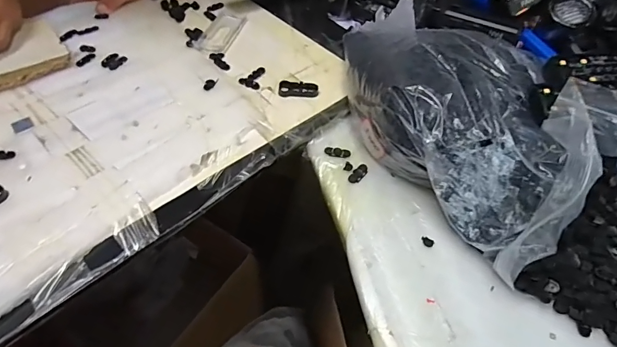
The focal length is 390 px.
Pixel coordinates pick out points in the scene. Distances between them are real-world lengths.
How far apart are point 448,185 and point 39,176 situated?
404 mm

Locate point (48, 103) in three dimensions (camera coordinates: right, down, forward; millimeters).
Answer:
(-310, -84, 461)

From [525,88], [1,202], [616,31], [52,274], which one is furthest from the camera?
[616,31]

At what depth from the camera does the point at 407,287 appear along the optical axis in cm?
36.0

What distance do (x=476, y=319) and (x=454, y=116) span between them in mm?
184

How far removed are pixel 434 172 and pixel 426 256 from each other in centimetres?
8.1

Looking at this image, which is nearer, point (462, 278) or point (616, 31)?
point (462, 278)

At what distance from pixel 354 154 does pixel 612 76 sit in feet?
0.967

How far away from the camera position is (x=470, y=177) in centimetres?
37.0

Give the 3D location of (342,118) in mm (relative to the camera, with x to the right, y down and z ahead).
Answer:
(43, -68, 488)

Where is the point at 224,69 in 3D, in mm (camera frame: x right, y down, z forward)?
(-115, -143, 532)

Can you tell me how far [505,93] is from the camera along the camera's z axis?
0.410 m

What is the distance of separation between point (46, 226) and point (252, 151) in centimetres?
20.7

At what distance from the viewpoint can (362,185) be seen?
1.417 feet

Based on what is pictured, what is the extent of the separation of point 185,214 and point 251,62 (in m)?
0.259

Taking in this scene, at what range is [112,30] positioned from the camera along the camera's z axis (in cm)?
57.4

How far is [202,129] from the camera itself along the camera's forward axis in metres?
0.448

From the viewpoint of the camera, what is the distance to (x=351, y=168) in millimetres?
443

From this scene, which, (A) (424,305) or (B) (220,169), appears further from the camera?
(B) (220,169)

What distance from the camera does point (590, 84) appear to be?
414 millimetres

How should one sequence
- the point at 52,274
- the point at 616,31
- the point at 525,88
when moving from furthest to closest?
the point at 616,31 > the point at 525,88 > the point at 52,274

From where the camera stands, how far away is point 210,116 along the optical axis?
46.2 centimetres

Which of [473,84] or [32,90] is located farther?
[32,90]
